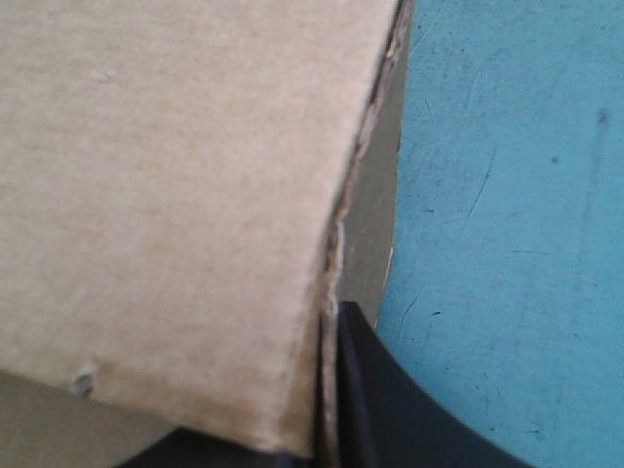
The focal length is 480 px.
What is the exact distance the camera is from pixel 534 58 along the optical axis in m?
0.283

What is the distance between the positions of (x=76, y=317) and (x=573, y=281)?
24.4cm

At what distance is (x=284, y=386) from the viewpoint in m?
0.069

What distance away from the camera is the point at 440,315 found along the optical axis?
0.828 ft

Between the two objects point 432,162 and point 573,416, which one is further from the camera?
point 432,162

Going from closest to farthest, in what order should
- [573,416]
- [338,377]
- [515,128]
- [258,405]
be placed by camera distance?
[258,405]
[338,377]
[573,416]
[515,128]

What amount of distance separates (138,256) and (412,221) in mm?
209

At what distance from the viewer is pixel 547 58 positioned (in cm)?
28.1

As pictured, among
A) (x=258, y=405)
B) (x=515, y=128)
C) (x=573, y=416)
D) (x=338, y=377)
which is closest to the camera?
(x=258, y=405)

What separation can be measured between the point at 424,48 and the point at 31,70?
9.64 inches

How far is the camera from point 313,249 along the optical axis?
7.6 cm

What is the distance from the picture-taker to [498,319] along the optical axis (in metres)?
0.248

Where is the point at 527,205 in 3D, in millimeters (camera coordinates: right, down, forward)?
(117, -3, 261)

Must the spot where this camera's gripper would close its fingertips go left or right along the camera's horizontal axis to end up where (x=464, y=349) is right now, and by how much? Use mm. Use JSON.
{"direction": "right", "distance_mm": 76}

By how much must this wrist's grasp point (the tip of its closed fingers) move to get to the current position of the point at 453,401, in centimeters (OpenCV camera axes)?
(6.9, 6.2, 11.8)

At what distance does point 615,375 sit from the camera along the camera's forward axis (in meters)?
0.233

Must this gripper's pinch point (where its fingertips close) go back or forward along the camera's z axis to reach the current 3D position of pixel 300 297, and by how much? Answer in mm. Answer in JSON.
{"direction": "back", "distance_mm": 49}

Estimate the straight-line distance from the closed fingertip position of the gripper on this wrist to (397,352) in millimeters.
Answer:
141

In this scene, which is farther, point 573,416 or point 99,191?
point 573,416

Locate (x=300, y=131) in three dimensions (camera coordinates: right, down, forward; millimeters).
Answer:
(-2, -14, 85)

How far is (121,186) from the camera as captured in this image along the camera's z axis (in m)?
0.083

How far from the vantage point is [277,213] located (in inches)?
3.09

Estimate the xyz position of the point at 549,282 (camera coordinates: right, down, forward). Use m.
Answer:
(0.122, 0.036, 0.249)

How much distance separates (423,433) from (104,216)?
59 millimetres

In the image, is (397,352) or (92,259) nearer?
(92,259)

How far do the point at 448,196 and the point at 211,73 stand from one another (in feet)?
0.665

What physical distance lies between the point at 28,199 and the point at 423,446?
0.243 feet
